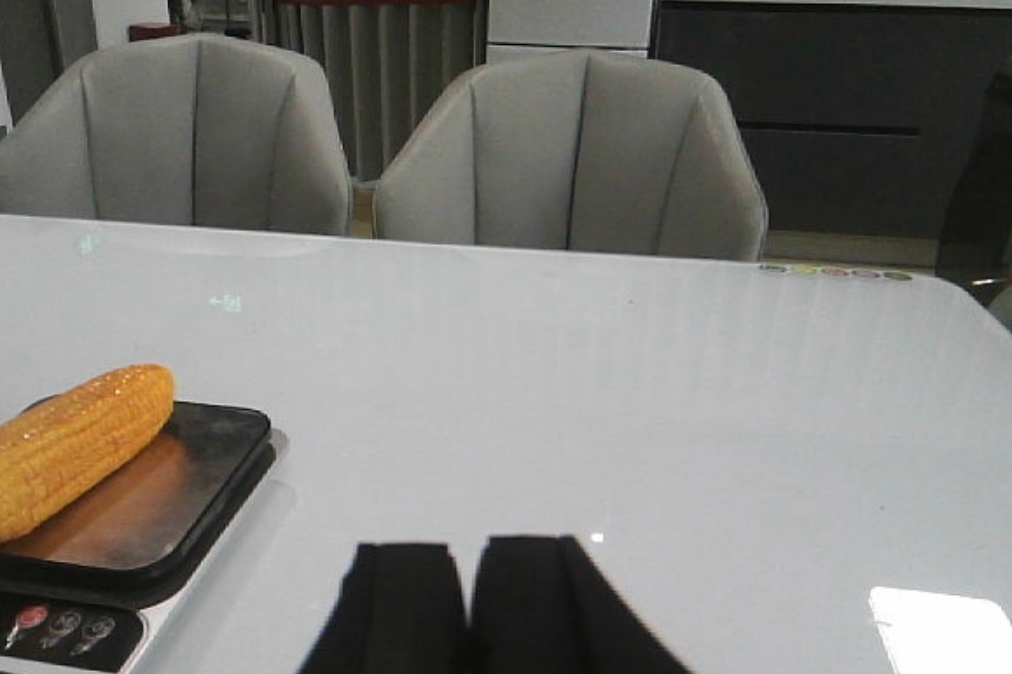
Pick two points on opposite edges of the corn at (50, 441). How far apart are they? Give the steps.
True span ≈ 4.4 cm
Edge pixels: (32, 409), (79, 495)
Apparent span = √((79 − 32)² + (495 − 409)²) = 98 px
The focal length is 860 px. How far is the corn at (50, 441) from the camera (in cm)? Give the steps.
Distance from the camera = focal length × true span / apparent span = 860 × 4.4 / 98 = 38.6 cm
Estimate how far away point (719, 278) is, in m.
0.799
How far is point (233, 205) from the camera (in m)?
1.205
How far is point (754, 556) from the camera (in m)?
0.427
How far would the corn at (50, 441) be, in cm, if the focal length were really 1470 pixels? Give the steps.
Distance from the camera = focal length × true span / apparent span = 1470 × 4.4 / 98 = 66.0 cm
